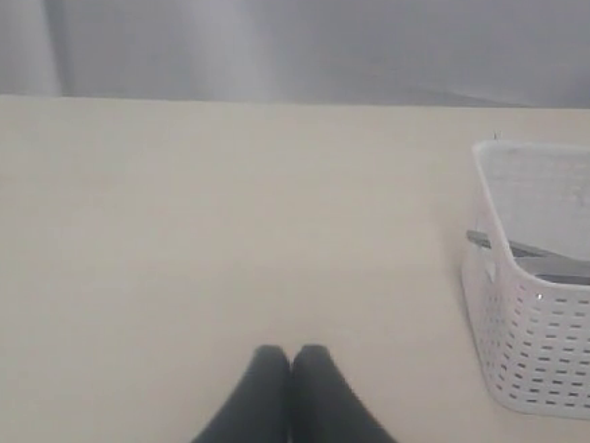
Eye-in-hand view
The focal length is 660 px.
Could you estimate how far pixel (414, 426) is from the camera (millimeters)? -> Approximately 353 millimeters.
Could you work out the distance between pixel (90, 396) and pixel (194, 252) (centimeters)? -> Approximately 14.5 centimeters.
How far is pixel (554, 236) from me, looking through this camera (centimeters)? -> Approximately 47.0 centimeters.
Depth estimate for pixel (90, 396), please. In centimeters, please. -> Approximately 36.4 centimeters.
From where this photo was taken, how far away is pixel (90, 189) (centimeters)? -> Approximately 55.6 centimeters.
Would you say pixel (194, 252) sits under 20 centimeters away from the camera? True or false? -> False.
